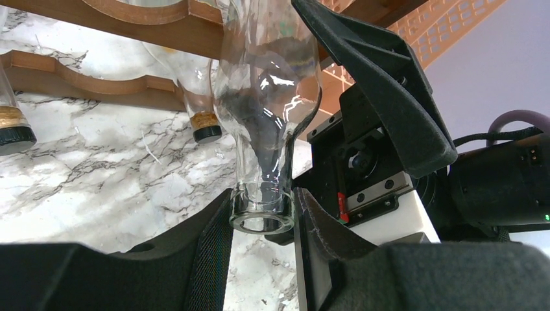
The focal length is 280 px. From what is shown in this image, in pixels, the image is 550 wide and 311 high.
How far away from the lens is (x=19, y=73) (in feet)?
0.714

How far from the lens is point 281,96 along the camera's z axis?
0.463 ft

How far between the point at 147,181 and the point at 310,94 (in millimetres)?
210

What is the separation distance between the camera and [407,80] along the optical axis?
16.2 cm

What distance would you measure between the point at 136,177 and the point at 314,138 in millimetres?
182

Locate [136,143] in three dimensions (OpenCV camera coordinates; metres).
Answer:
(-0.146, -0.016, 0.289)

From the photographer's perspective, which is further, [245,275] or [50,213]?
[245,275]

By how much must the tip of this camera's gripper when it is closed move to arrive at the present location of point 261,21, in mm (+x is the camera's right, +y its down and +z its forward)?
(-1, -95, 5)

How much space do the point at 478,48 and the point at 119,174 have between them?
0.672 m

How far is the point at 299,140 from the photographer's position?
438 mm

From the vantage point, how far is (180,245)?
0.073 metres

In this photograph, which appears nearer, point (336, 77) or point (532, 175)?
point (532, 175)

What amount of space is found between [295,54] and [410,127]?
72 mm

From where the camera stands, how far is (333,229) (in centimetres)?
8.9

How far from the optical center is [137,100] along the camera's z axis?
286 millimetres

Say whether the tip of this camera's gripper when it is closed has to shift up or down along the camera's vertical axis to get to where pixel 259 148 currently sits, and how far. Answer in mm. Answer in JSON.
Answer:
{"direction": "up", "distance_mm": 24}

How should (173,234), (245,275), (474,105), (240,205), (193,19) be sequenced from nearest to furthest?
(173,234) < (240,205) < (193,19) < (245,275) < (474,105)

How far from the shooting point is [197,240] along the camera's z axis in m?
0.079

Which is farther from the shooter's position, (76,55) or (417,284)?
(76,55)

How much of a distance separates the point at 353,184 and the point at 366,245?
114mm

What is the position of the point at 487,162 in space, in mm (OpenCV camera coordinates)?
(138, 2, 182)

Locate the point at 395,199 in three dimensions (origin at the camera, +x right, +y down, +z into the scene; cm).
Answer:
(6.7, 2.3, 15.9)

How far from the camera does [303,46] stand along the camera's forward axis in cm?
15.7

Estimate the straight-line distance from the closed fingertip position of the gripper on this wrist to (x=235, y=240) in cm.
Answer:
20.1

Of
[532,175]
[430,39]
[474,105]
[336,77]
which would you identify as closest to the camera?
[532,175]

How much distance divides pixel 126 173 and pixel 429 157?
0.265 metres

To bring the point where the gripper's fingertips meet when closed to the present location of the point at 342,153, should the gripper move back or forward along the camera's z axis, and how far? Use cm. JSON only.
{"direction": "forward", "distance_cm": 5.1}
